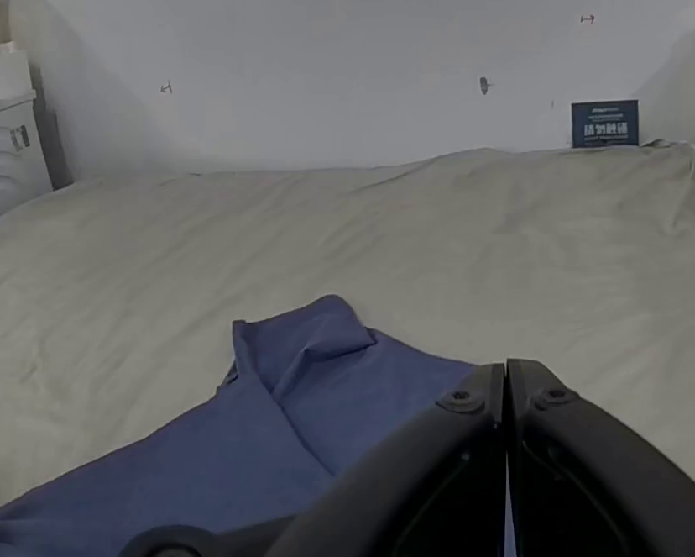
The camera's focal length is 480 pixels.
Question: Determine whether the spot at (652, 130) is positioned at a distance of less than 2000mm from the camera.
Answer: Yes

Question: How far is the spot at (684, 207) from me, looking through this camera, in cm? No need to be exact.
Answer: 63cm

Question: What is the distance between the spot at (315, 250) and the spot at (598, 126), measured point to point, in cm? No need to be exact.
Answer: 78cm

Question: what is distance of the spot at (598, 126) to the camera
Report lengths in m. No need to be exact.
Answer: 1.03m

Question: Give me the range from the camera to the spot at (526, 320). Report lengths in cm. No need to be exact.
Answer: 54cm

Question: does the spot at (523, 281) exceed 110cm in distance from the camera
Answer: No

